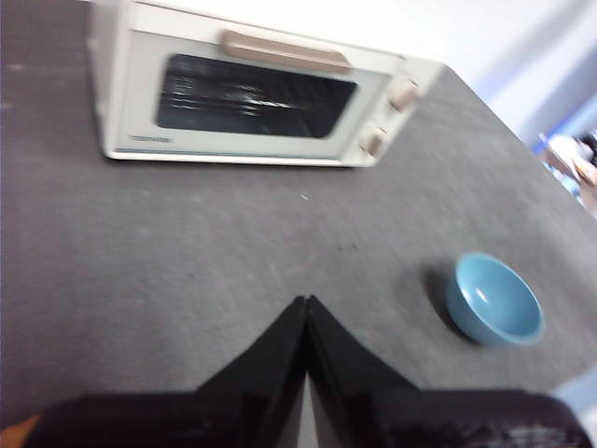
(1) What distance is the oven at pixel [252, 99] from the camera at?
Solution: 460mm
(2) The blue bowl at pixel [493, 299] and the spot at pixel [20, 248]: which of them is farther from the lens?
Solution: the blue bowl at pixel [493, 299]
(3) What's the distance between the spot at pixel [20, 248] and the oven at pixel [252, 99]?
Solution: 264mm
(4) What depth does the camera see the spot at pixel [110, 382] at?
Solution: 336mm
(5) please estimate depth for the spot at pixel [354, 150]
Solution: 589mm
(6) Please estimate how far the spot at pixel [354, 150] lies from the blue bowl at pixel [493, 299].
Solution: 271mm
